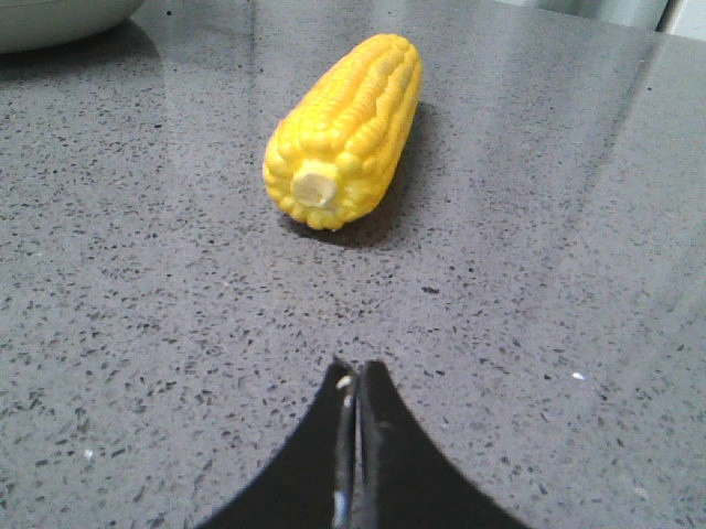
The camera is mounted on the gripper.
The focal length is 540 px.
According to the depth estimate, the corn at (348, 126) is 19.4cm from the camera.
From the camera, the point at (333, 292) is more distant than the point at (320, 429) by 10.8cm.
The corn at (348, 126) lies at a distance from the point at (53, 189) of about 12.4cm.
